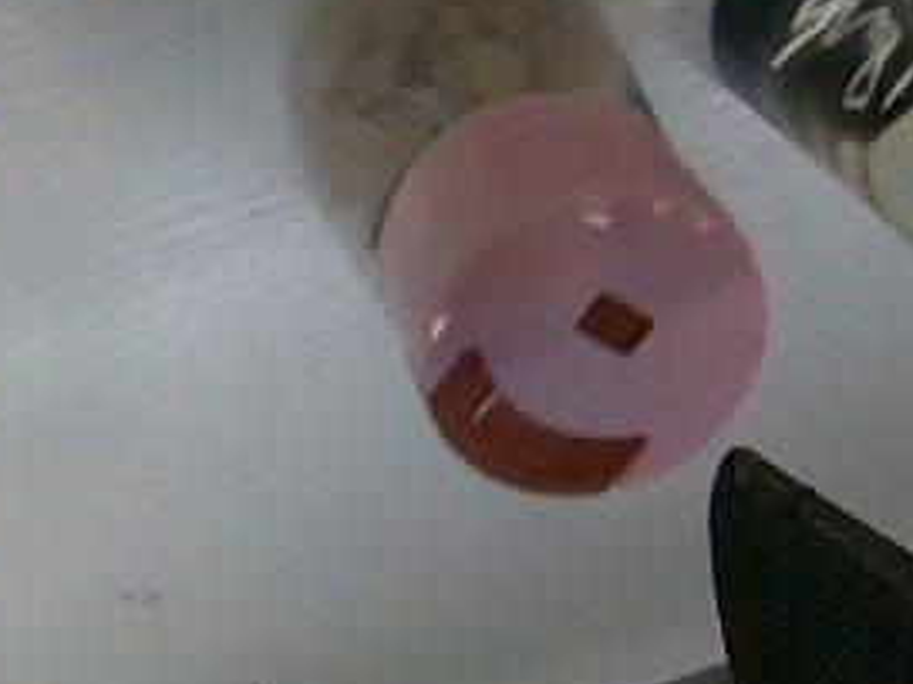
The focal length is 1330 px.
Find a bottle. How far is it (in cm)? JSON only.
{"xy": [574, 301], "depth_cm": 16.7}
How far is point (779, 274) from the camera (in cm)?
29.6
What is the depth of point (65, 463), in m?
0.29
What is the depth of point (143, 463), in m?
0.29
